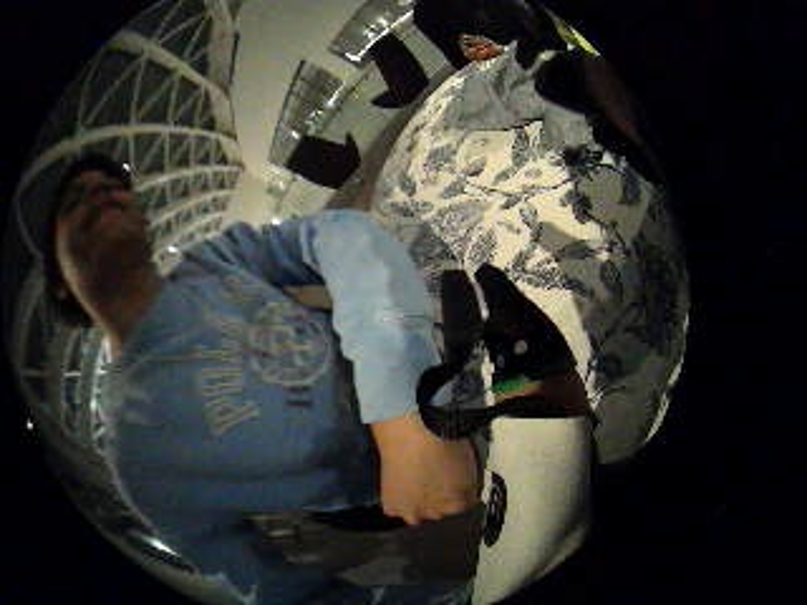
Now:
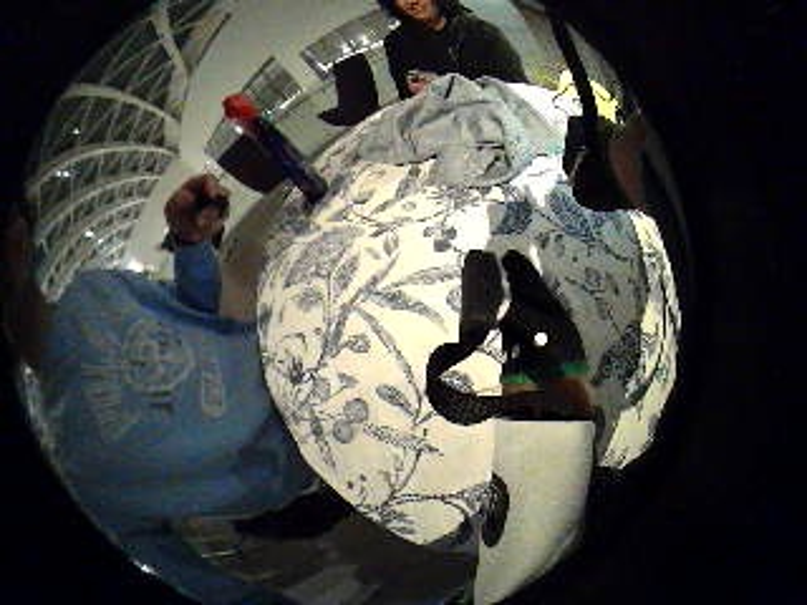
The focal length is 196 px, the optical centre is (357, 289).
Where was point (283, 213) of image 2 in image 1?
[379, 196]
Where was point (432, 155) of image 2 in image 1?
[536, 117]
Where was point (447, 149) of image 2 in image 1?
[551, 110]
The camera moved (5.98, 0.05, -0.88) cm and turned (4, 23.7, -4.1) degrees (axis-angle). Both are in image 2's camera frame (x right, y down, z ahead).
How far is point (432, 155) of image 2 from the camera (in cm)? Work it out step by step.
Match in image 1: (536, 117)
Lens distortion: too large to triangulate
Estimated depth ~ 24.1 cm
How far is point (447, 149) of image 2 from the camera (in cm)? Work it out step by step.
Match in image 1: (551, 110)
Lens distortion: too large to triangulate
Estimated depth ~ 22.1 cm
